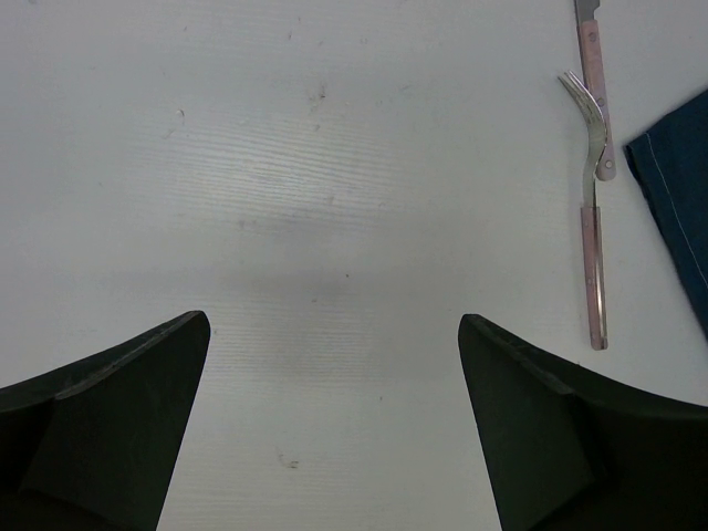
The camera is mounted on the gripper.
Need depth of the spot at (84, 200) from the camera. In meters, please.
Maybe 0.289 meters.
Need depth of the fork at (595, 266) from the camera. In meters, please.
Maybe 0.337 meters.
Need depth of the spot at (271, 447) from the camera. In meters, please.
Maybe 0.328 meters.
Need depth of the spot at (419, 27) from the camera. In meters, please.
Maybe 0.298 meters.
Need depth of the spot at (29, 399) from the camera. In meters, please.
Maybe 0.073 meters.
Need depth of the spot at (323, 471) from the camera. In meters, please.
Maybe 0.335 meters.
